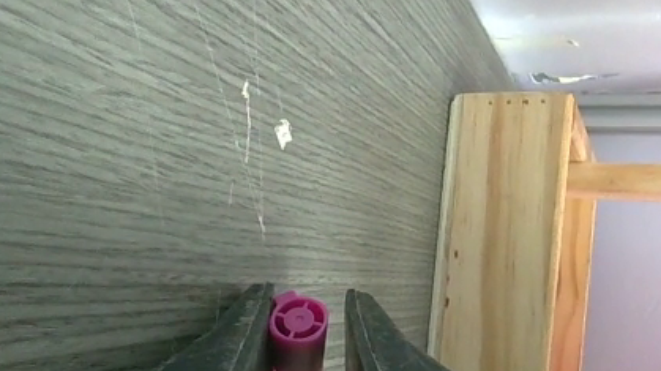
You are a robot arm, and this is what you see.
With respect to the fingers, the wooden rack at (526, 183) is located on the right.
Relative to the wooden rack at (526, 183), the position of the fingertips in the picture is lower.
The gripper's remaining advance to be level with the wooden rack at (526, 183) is 10.3 cm.
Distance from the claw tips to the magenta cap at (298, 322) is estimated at 1.4 cm.
